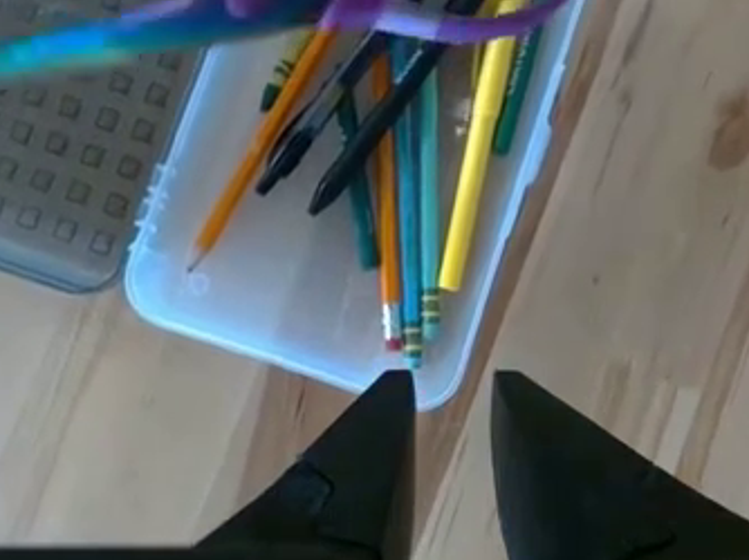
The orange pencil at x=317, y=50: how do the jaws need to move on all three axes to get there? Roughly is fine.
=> 4 centimeters left, 4 centimeters up, 23 centimeters forward.
